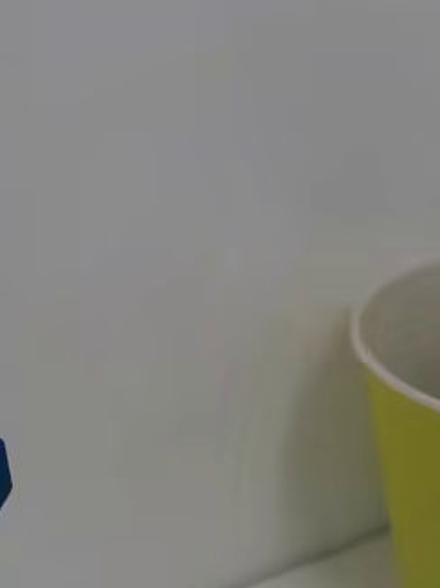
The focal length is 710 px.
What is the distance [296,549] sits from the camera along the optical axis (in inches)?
22.01

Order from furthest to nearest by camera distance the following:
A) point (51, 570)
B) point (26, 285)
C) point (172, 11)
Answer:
point (51, 570) → point (26, 285) → point (172, 11)

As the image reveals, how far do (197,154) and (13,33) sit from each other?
0.376 feet

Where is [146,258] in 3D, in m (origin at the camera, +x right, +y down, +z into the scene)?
(-0.042, -0.021, 0.421)

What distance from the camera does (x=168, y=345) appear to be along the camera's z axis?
0.449 meters

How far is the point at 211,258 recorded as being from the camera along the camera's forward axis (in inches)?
17.07

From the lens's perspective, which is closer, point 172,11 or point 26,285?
point 172,11

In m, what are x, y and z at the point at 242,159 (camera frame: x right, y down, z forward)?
(0.014, -0.080, 0.414)

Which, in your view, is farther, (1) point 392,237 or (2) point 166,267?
(1) point 392,237

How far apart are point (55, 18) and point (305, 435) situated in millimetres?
321

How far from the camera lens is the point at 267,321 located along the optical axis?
46.4cm

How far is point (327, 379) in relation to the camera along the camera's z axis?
1.634 feet

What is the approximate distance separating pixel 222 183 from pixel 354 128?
90mm

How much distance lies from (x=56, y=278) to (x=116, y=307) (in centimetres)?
3.9

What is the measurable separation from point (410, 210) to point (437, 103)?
2.83 inches

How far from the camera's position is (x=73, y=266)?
410 mm

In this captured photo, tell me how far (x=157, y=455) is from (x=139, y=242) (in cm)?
15.1

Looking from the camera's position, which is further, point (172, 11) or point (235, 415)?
point (235, 415)

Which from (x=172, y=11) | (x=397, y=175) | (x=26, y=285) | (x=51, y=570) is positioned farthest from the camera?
(x=51, y=570)

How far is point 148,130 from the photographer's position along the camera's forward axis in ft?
1.283

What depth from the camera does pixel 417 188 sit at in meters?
0.461

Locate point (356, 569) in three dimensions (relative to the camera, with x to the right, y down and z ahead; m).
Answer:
(0.105, 0.211, 0.550)

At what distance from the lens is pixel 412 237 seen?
0.474 metres
